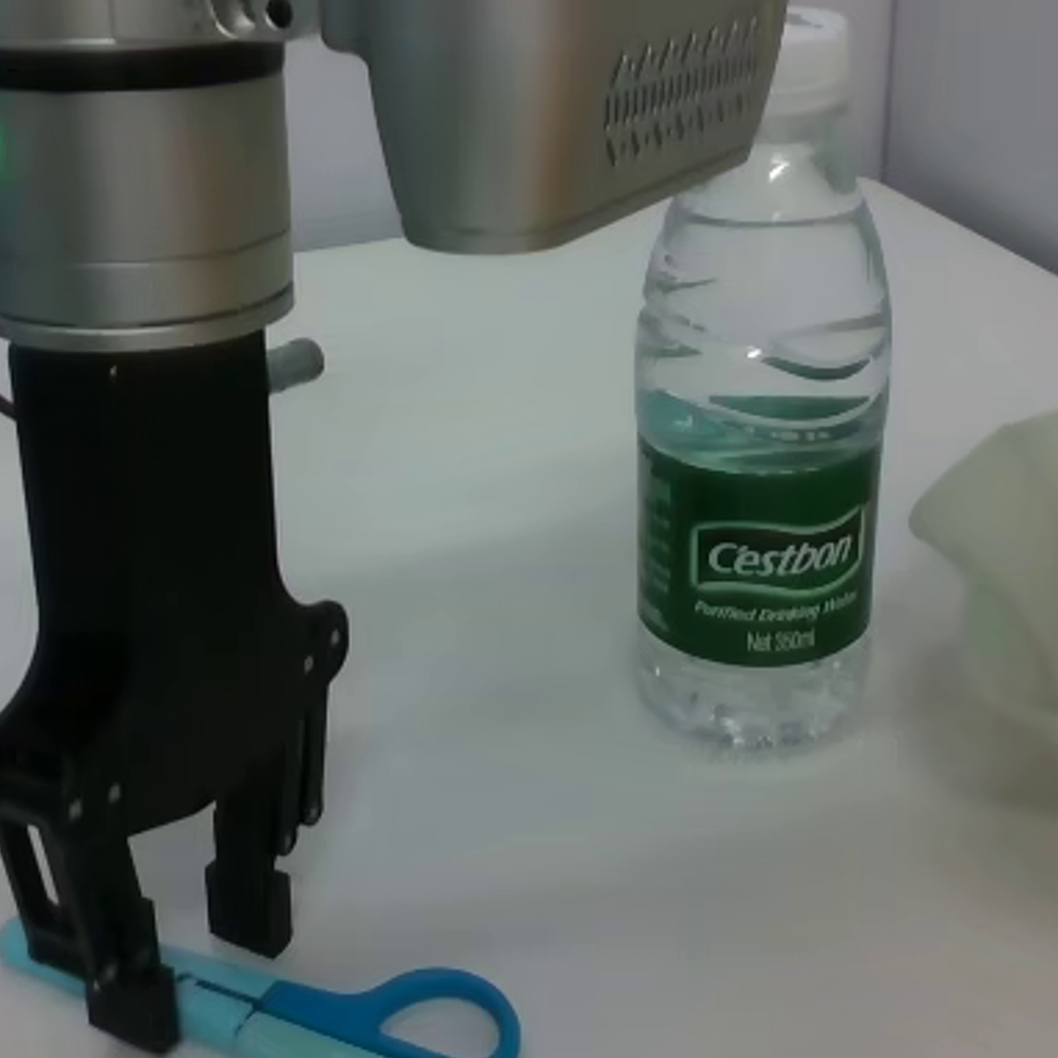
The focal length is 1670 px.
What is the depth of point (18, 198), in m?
0.267
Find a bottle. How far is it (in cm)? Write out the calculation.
Pixel: (765, 425)
Edge pixels: (635, 380), (887, 380)
Span in the image = 887 - 635 = 252 px
Actual span ~ 5.8 cm
Depth = focal length * actual span / span in the image = 1670 * 5.8 / 252 = 38.4 cm
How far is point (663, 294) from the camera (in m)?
0.385
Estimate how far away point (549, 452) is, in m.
0.590
